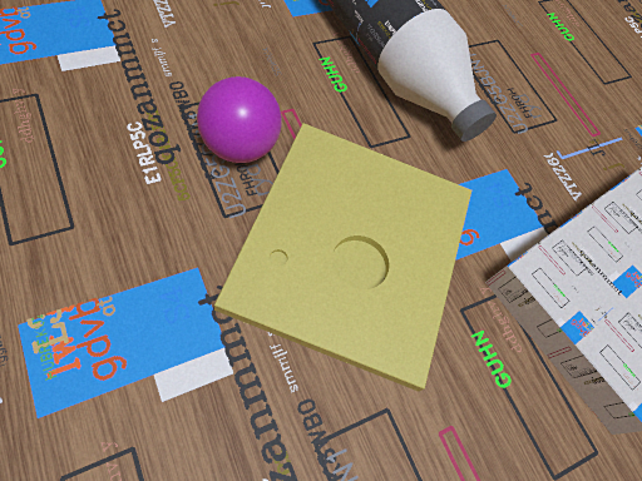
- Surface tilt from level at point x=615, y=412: 90°
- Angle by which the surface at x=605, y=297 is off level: 0°
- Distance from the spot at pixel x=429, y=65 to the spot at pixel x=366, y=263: 6.0 inches
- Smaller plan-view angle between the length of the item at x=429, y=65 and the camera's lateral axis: 60°
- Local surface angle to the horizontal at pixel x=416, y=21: 24°
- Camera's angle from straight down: 28°
